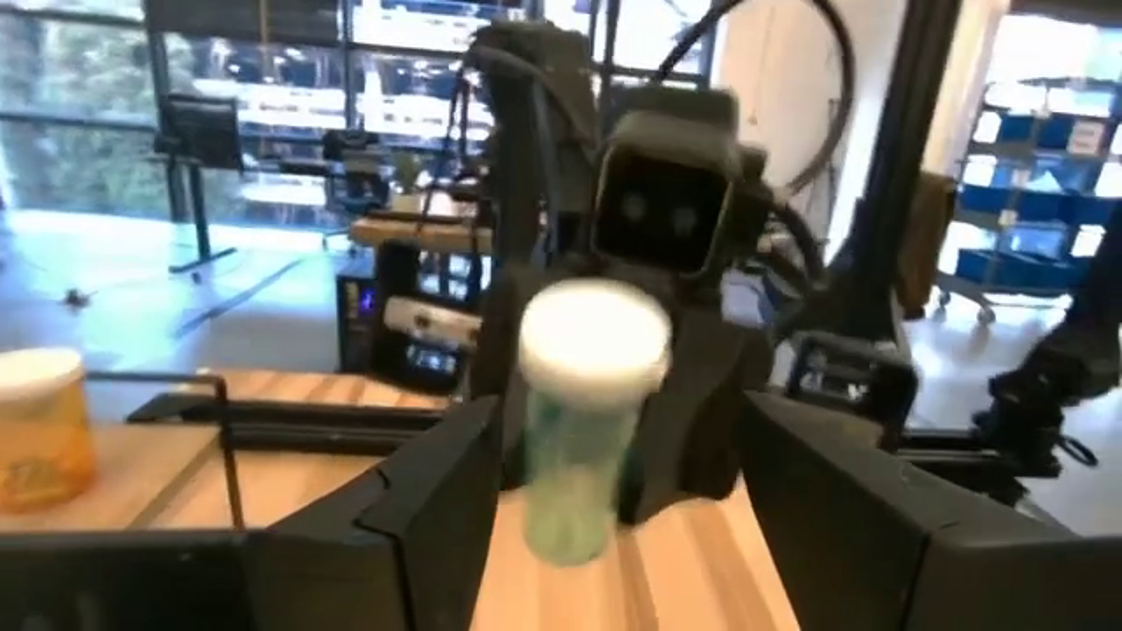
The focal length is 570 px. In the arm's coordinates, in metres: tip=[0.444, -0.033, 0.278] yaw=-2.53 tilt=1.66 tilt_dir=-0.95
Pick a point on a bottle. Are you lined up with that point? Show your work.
Bottle: pixel (588, 421)
Going straight down, the gripper lands at: (619, 419)
Error right in the image ≈ -0.006 m
Error up in the image ≈ -0.004 m
Image right, in the arm's axes = (cos(yaw), sin(yaw)) = (cos(-2.53), sin(-2.53)) = (-0.819, -0.574)
Image up, in the arm's axes = (-sin(yaw), cos(yaw)) = (0.574, -0.819)
Move = error right × image right + error up × image up = -0.006 × (-0.819, -0.574) + (-0.004) × (0.574, -0.819) = (0.003, 0.007) m
New position = tip + move = (0.444, -0.033) + (0.003, 0.007) = (0.447, -0.026) m
Length of the move = √(0.003² + 0.007²) = 0.008 m
Lined up (within 0.02 m)? 0.008 < 0.02, so yes
